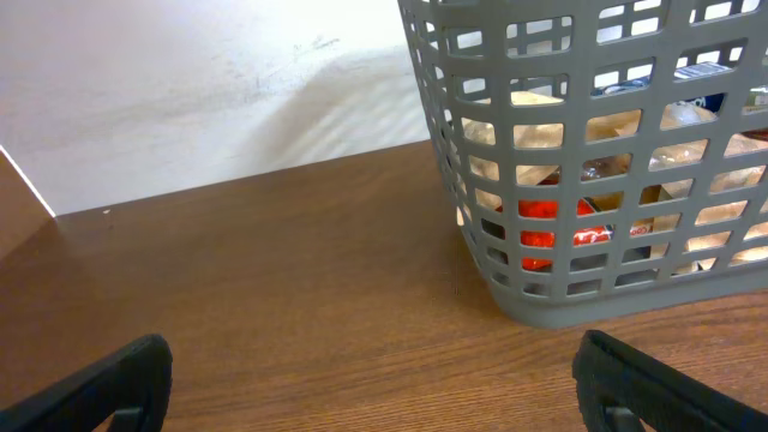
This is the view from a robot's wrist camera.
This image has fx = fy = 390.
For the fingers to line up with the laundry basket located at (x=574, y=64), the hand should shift eight centimetres to the right.
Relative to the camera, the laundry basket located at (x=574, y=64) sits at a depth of sixteen centimetres.
